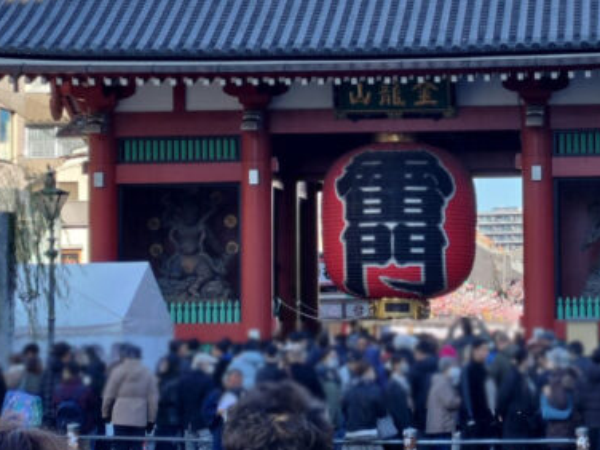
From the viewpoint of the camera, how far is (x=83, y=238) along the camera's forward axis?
58.9 m

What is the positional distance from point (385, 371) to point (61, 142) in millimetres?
43052

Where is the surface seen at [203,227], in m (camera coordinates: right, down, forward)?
(-1.72, 0.04, 28.25)

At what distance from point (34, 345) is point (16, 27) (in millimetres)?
9275

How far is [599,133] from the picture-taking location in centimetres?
2616

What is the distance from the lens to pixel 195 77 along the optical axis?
25.7m

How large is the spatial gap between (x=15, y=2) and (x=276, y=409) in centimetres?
2533

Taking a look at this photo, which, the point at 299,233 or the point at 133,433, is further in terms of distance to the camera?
the point at 299,233

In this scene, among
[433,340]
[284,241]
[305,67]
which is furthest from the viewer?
[284,241]

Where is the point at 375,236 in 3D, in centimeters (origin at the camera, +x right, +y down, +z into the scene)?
(123, 19, 2542)

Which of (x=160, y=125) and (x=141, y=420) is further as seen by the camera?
(x=160, y=125)

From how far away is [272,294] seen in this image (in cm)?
2740

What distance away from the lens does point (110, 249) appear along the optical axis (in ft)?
90.6

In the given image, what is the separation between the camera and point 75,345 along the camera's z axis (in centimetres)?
2298

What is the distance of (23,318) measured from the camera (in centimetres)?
2515

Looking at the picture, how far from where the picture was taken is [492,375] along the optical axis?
18.9 metres

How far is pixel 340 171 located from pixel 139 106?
13.3 ft

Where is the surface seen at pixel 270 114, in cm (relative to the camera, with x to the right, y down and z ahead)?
(-51, -193, 2732)

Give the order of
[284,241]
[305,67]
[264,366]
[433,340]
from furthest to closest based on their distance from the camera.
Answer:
[284,241], [305,67], [433,340], [264,366]

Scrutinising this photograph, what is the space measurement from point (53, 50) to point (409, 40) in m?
5.80

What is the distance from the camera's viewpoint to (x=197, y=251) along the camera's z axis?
28258 millimetres

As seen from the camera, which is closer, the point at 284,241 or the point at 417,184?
the point at 417,184

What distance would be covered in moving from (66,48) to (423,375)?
9876 mm
